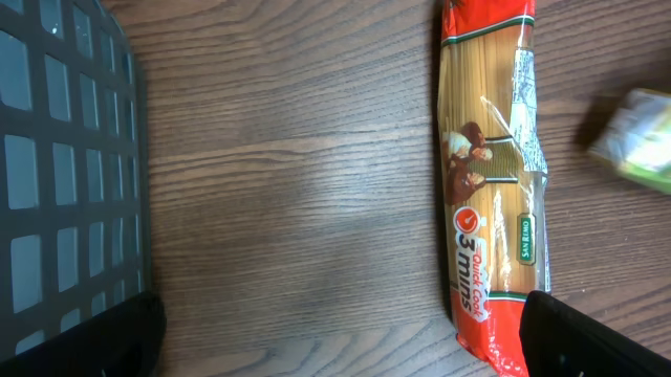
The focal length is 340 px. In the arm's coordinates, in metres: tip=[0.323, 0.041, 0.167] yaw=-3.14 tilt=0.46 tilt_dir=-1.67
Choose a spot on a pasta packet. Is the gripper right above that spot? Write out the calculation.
Pasta packet: at (495, 167)
Spot straight below the gripper: (324, 233)
Error right in the picture ≈ 0.111 m
Error up in the picture ≈ 0.050 m
Picture right, in the arm's axes = (cos(yaw), sin(yaw)) = (cos(-3.14), sin(-3.14)) = (-1.000, -0.002)
Picture up, in the arm's axes = (-sin(yaw), cos(yaw)) = (0.002, -1.000)
Move = error right × picture right + error up × picture up = 0.111 × (-1.000, -0.002) + 0.050 × (0.002, -1.000) = (-0.111, -0.050) m
New position = tip + move = (0.323, 0.041) + (-0.111, -0.050) = (0.212, -0.009) m
Length of the move = √((-0.111)² + (-0.050)²) = 0.122 m
Lined up (within 0.02 m)? 0.122 ≥ 0.02, so no
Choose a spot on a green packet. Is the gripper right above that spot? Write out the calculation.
Green packet: at (632, 147)
Spot straight below the gripper: (324, 233)
Error right in the picture ≈ 0.217 m
Error up in the picture ≈ 0.066 m
Picture right, in the arm's axes = (cos(yaw), sin(yaw)) = (cos(-3.14), sin(-3.14)) = (-1.000, -0.002)
Picture up, in the arm's axes = (-sin(yaw), cos(yaw)) = (0.002, -1.000)
Move = error right × picture right + error up × picture up = 0.217 × (-1.000, -0.002) + 0.066 × (0.002, -1.000) = (-0.217, -0.066) m
New position = tip + move = (0.323, 0.041) + (-0.217, -0.066) = (0.106, -0.025) m
Length of the move = √((-0.217)² + (-0.066)²) = 0.227 m
Lined up (within 0.02 m)? 0.227 ≥ 0.02, so no
